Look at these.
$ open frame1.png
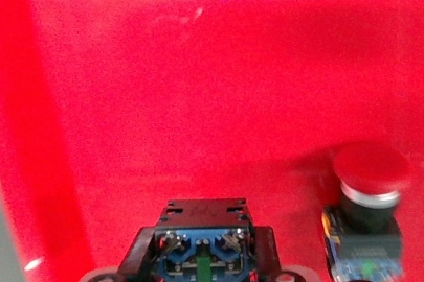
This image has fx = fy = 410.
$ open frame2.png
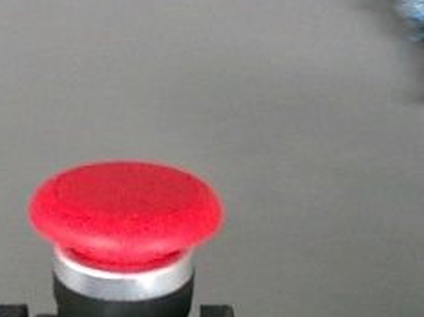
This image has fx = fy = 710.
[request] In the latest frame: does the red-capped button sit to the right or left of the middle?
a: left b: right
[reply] a
